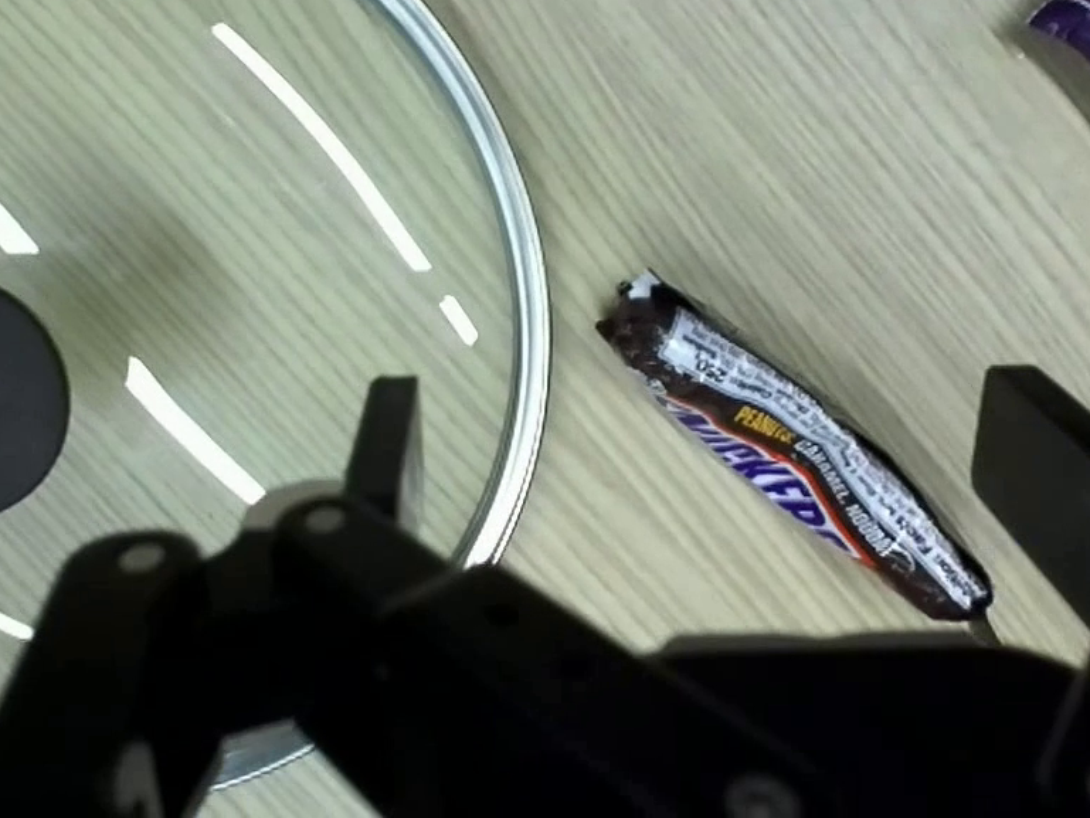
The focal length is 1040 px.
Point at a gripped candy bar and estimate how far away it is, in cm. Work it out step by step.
Location: (819, 472)
Opposite edges: (615, 303), (986, 607)
Size in pixels = sqrt((986 - 615)^2 + (607 - 303)^2) = 480 px
Actual size: about 12.6 cm
Depth = focal length * actual size / size in pixels = 1040 * 12.6 / 480 = 27.3 cm
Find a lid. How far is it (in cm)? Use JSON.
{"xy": [58, 185], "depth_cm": 28.6}
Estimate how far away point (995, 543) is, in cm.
30.4
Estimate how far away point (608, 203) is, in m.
0.29
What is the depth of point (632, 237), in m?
0.29
